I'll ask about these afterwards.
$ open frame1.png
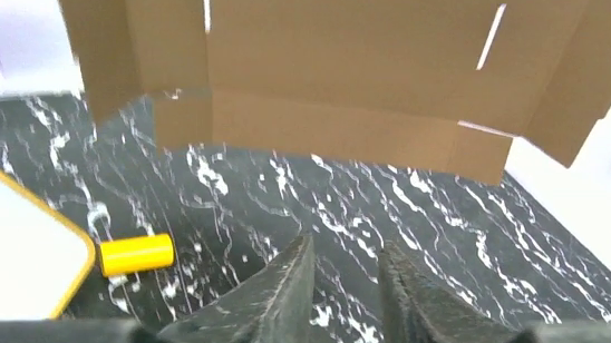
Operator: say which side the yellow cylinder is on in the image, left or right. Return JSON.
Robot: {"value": "left"}
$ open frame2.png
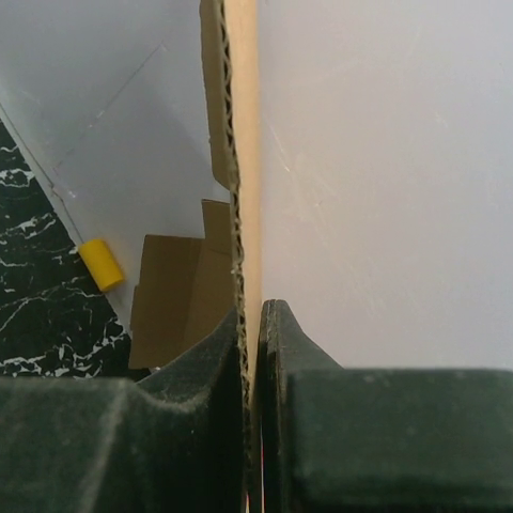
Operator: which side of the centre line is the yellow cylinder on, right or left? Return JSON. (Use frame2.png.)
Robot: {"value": "left"}
